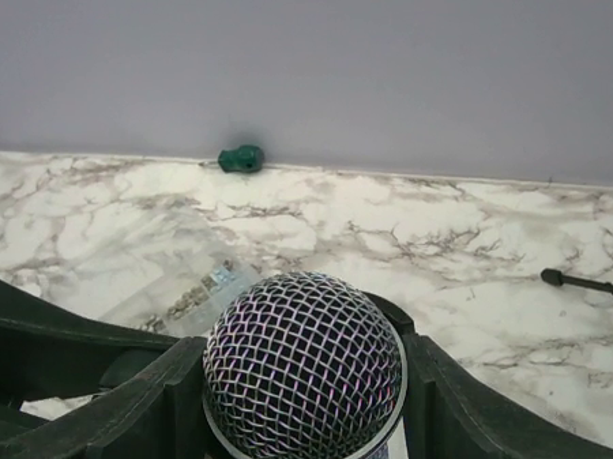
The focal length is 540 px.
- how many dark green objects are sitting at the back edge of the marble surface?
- just one
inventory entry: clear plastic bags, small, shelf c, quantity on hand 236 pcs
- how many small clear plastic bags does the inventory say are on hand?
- the inventory lists 236 pcs on hand.
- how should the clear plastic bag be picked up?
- pinch it gently by an edge and keep it level so the small bits inside don't spill out.
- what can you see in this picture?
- a round metal mesh microphone head between dark gripper fingers, a clear plastic bag with small bits in it, a small dark green object and a thin black rod-like thing on a marble-patterned surface.
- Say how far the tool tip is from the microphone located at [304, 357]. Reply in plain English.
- Distance is 0.031 metres.
